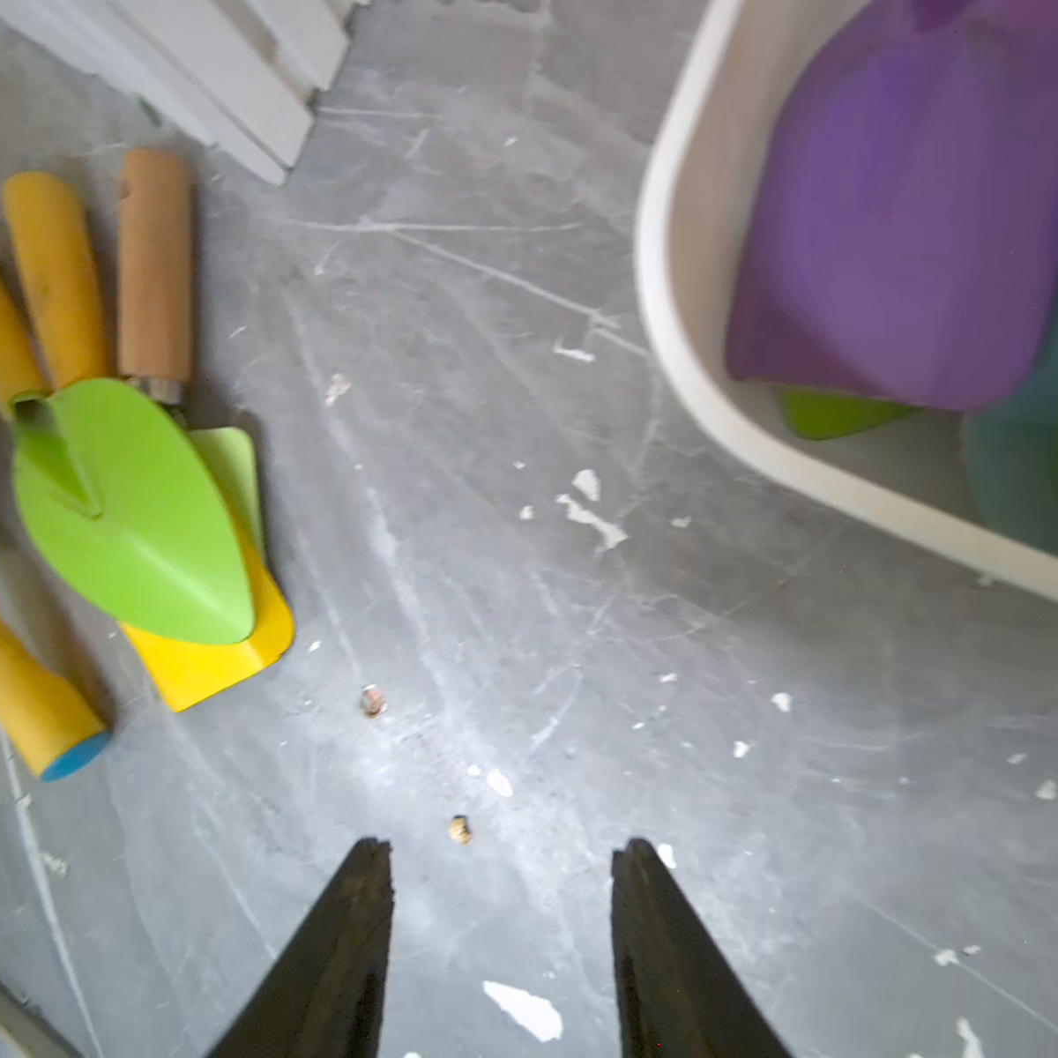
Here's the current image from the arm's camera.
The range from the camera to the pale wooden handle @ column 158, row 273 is 21.3 centimetres.
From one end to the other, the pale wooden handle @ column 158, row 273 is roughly 7.8 centimetres.
